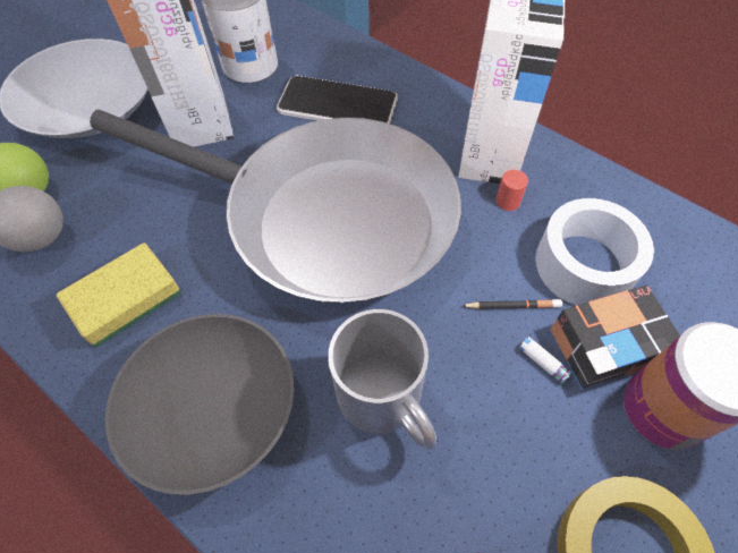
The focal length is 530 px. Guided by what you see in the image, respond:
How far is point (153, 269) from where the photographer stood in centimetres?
53.1

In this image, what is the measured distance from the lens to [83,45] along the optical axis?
0.698 meters

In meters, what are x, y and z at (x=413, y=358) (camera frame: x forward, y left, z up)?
(0.472, -0.040, -0.073)

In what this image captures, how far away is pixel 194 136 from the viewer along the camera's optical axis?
638 millimetres

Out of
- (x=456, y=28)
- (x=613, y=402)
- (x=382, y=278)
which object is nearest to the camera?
(x=613, y=402)

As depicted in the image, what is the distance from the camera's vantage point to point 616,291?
0.501 m

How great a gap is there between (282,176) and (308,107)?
0.392 ft

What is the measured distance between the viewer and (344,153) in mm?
628

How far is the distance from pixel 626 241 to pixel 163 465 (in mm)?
481

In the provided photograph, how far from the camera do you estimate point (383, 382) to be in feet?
1.609

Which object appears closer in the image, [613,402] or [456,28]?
[613,402]

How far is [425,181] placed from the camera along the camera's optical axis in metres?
0.596

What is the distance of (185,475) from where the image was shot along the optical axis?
17.45 inches

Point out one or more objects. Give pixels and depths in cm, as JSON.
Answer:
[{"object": "cylinder", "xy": [511, 189], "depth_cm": 56.2}, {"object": "battery", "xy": [544, 359], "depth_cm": 48.8}, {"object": "bowl", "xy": [71, 87], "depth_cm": 70.2}, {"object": "can", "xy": [240, 26], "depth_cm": 63.5}]

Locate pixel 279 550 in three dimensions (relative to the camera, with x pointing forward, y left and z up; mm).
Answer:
(427, 70, -215)

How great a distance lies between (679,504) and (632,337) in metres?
0.138

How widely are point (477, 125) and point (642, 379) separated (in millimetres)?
292
